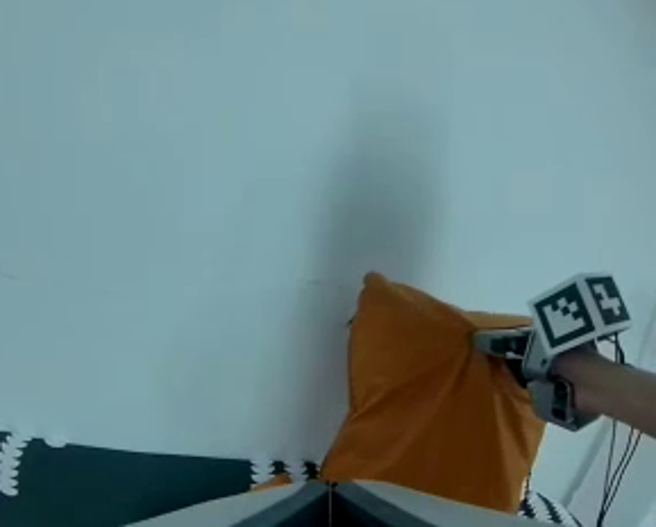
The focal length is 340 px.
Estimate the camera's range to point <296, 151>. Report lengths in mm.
~556mm.
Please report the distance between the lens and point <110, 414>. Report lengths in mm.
~508mm.
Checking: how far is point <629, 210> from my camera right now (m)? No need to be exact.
~0.84m.
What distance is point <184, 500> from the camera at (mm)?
~496mm.
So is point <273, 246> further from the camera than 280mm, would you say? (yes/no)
Yes.
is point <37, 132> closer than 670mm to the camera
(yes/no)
Yes.
